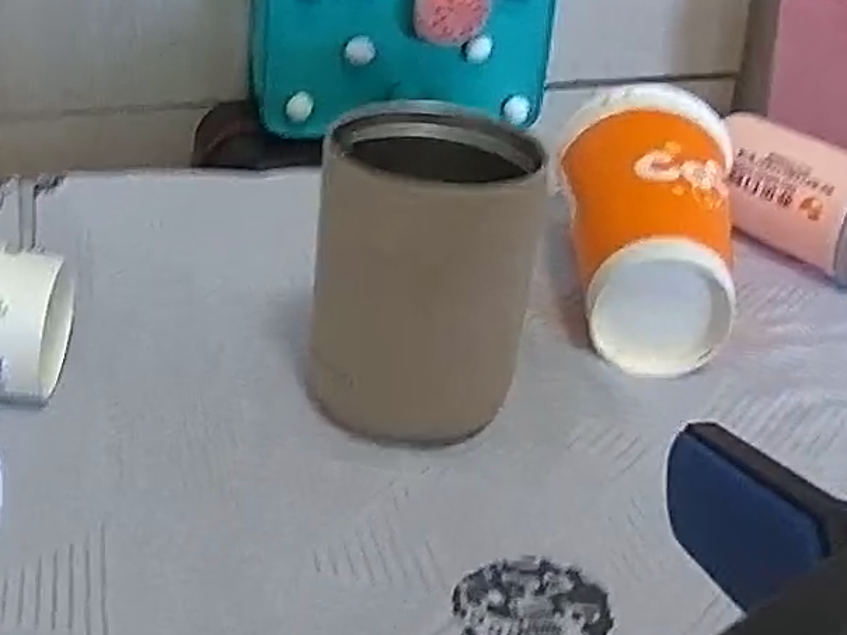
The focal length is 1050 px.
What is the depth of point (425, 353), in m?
0.336
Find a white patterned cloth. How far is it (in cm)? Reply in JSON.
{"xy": [198, 543], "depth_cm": 30.5}
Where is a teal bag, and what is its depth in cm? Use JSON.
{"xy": [401, 17], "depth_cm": 96.8}
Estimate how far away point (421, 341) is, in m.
0.334
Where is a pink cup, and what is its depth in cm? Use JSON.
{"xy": [822, 199], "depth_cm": 46.8}
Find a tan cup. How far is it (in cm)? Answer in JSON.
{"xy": [422, 276], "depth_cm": 32.4}
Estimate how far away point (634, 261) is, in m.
0.384
